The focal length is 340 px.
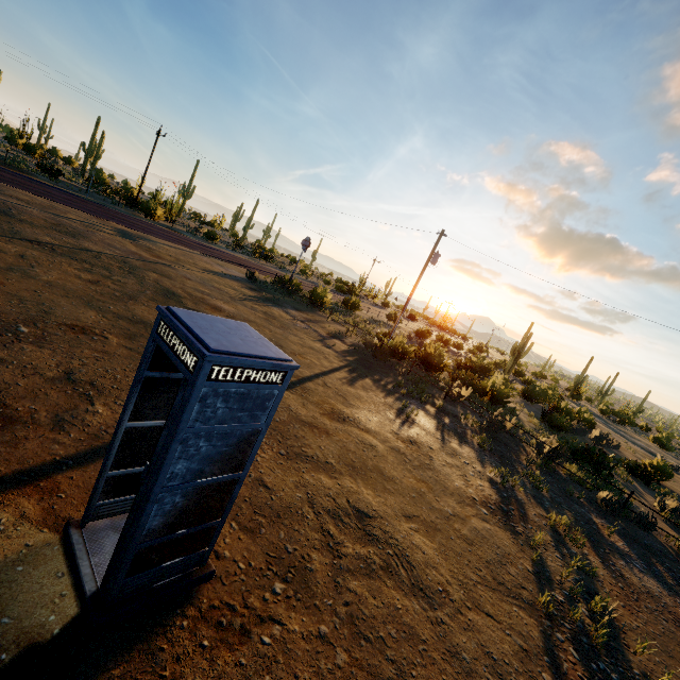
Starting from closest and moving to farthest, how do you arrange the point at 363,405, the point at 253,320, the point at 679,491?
the point at 363,405, the point at 253,320, the point at 679,491

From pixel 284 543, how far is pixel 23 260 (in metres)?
11.4

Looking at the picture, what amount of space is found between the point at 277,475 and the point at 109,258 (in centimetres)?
1304

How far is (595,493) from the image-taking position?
46.0 feet

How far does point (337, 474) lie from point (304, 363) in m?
6.19

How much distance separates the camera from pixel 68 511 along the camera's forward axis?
3826 millimetres

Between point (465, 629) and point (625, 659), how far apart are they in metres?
3.30

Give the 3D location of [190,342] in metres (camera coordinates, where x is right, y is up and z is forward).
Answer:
(-1.20, -0.02, 2.72)

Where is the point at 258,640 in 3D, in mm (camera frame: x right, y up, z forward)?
(-831, -3067, 3475)

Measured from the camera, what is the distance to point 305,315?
73.9 ft

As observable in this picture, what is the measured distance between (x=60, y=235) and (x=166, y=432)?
1602cm

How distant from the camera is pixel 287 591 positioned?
13.5 feet

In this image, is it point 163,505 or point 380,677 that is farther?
point 380,677

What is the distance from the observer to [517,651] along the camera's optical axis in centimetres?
480

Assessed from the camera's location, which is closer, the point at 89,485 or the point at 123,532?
the point at 123,532

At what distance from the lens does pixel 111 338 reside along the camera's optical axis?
8.05m

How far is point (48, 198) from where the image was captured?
19406 mm

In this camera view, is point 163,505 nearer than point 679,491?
Yes

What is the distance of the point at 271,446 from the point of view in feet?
22.3

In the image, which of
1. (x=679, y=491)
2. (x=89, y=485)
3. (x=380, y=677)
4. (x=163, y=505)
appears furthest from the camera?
(x=679, y=491)

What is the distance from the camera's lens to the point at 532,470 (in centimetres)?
1325

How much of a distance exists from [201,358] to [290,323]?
607 inches

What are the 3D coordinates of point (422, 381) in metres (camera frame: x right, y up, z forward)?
(4.38, -2.23, 18.08)
